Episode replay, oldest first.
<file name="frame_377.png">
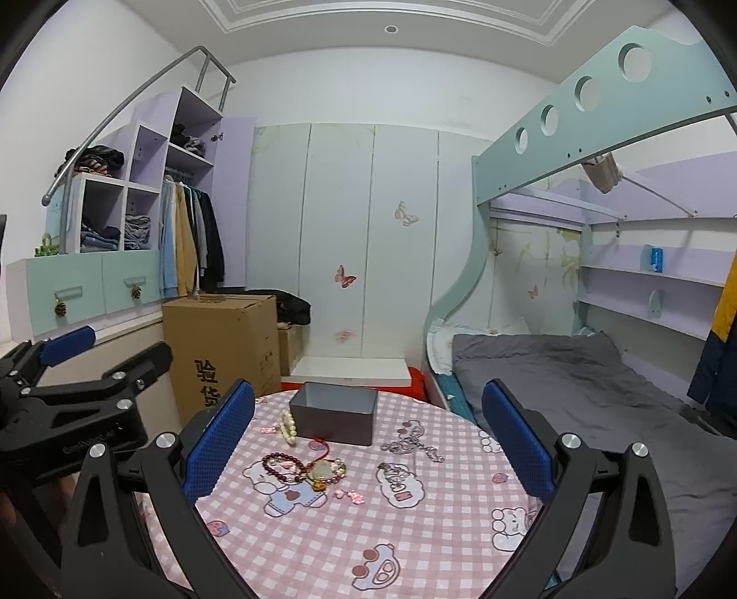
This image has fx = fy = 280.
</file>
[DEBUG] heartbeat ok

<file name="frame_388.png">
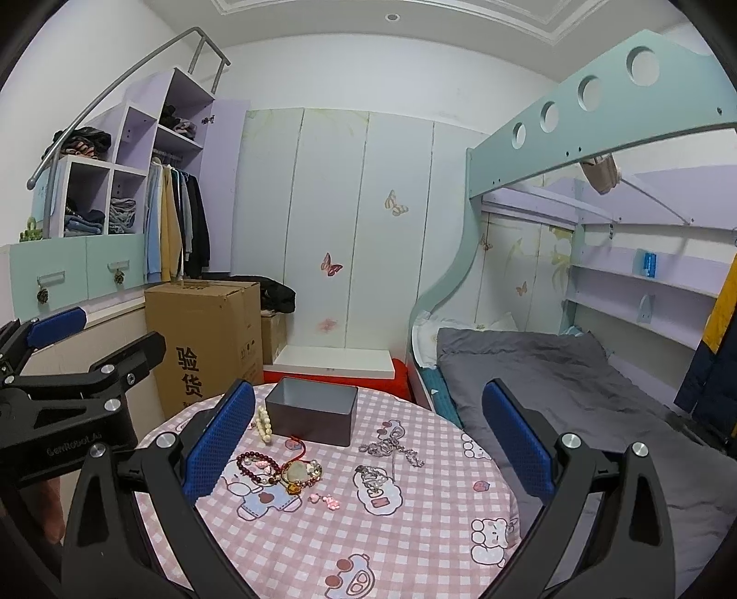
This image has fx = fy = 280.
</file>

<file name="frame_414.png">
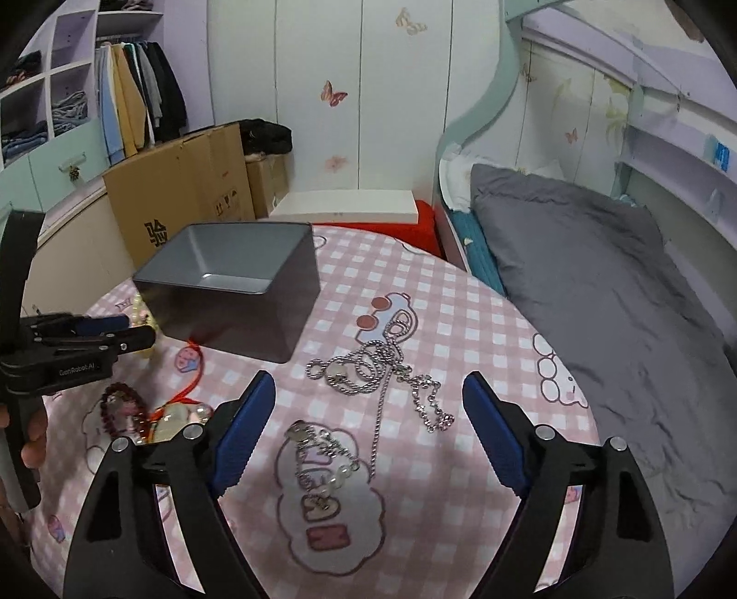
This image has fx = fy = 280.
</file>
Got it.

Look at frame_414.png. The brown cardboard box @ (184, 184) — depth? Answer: 63.8cm
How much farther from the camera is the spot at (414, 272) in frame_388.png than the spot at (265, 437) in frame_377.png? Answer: 121.2cm
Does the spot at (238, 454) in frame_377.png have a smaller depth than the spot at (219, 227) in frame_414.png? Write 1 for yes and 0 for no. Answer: 0
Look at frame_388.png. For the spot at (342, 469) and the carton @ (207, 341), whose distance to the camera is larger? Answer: the carton @ (207, 341)
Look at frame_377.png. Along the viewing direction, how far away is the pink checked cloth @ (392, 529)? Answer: 25.8cm
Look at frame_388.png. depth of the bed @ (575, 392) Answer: 92.0cm
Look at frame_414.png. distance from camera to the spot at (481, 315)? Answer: 24.1cm
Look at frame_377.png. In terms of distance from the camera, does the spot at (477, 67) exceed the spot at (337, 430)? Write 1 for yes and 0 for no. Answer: 1
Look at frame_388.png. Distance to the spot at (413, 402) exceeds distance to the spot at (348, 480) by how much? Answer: 107.0cm
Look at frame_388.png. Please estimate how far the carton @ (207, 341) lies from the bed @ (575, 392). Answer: 149.9cm
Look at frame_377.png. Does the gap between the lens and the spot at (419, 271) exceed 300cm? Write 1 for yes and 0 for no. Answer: 0
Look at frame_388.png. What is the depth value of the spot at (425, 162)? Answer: 152.5cm
